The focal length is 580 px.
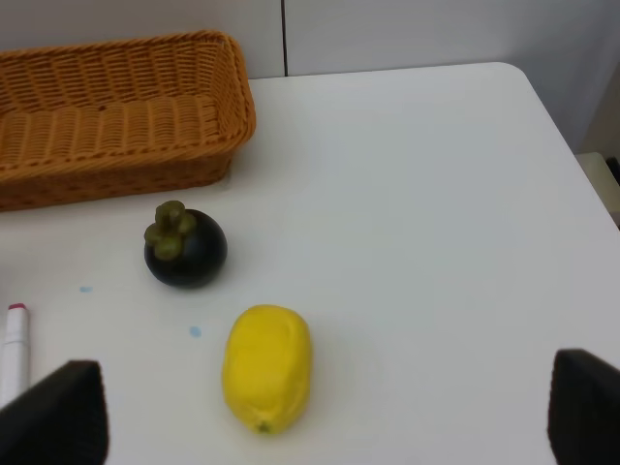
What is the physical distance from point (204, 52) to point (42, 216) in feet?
0.772

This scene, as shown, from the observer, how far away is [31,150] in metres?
0.574

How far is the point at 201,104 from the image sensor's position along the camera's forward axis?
624mm

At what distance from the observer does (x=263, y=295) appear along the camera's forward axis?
0.468 meters

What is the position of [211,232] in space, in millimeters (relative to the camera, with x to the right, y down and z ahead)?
(-76, -4, 452)

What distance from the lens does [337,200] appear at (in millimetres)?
540

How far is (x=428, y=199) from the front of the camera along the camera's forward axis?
1.766 ft

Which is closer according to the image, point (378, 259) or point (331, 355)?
point (331, 355)

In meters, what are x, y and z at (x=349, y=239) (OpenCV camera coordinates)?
(0.035, 0.003, 0.506)

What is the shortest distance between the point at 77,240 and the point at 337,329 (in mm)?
244

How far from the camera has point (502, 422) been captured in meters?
0.393

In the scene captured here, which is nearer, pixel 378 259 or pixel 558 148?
pixel 378 259

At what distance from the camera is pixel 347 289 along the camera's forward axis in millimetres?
471

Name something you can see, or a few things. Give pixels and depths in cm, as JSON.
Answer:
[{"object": "orange-tan basket", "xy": [117, 116], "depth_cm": 61.0}]

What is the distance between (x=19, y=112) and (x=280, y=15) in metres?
0.290

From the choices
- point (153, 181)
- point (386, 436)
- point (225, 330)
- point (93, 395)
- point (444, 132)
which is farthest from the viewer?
point (444, 132)

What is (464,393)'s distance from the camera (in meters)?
0.408
